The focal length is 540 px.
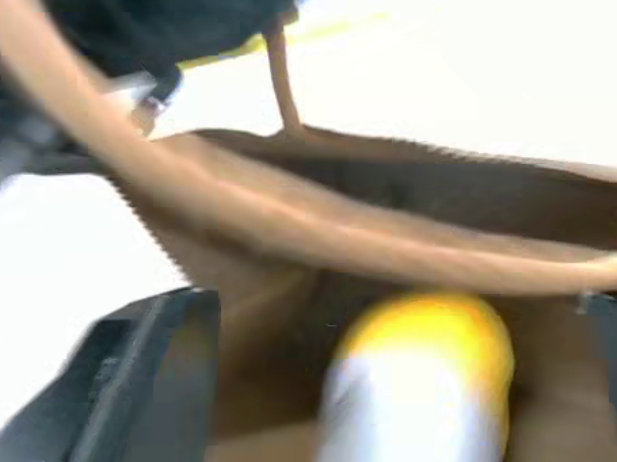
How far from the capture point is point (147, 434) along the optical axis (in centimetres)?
6.3

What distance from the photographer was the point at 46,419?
61mm

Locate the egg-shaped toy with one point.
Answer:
(422,428)

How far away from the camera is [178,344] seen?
0.075 metres

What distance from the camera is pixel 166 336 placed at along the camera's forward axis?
72 mm

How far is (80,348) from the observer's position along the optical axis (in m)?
0.070
